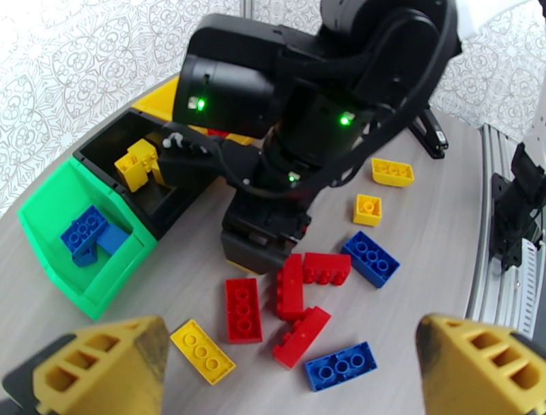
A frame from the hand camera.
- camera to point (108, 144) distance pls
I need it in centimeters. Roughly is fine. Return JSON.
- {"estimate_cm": 34}
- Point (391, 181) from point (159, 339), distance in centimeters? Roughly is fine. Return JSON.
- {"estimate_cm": 37}
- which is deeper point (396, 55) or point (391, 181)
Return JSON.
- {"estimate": "point (391, 181)"}
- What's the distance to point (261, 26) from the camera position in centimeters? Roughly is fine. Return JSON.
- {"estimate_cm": 14}
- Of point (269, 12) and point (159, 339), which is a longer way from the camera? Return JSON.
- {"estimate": "point (269, 12)"}
